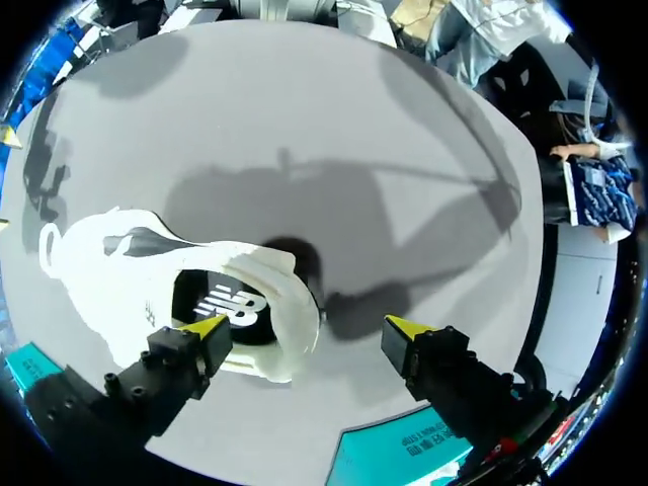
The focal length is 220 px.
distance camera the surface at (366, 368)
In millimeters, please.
236 mm
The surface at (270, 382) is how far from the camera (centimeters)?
21.1 cm
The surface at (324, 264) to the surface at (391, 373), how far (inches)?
7.4 in
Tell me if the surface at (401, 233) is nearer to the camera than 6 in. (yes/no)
no
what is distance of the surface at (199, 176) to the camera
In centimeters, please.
18.5 cm
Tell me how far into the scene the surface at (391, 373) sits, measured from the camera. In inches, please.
9.7 in
